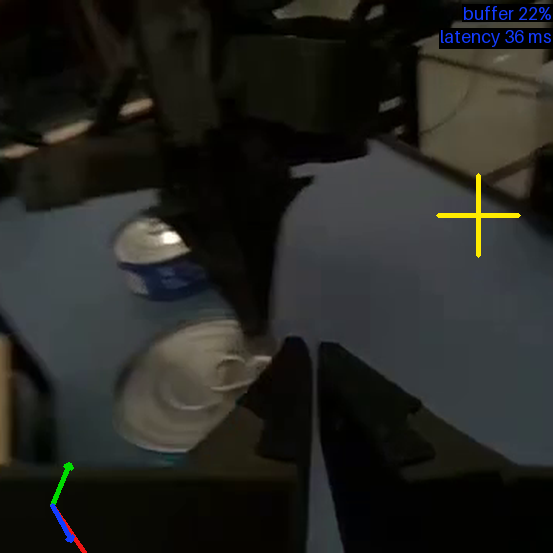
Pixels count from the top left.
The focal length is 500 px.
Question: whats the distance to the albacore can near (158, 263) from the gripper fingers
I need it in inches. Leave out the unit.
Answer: 9.3

